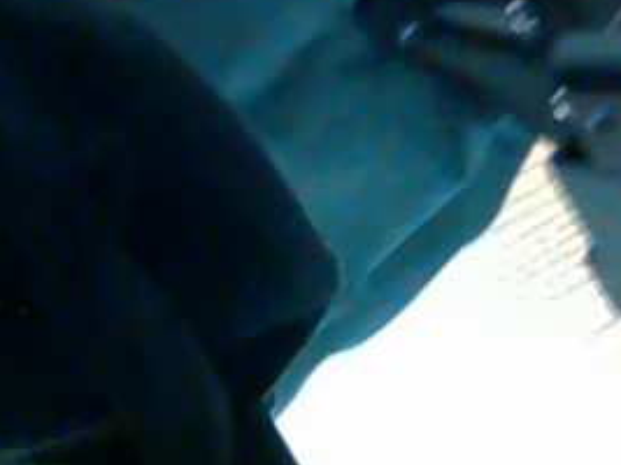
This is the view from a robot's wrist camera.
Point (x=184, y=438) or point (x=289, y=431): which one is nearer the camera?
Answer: point (x=184, y=438)
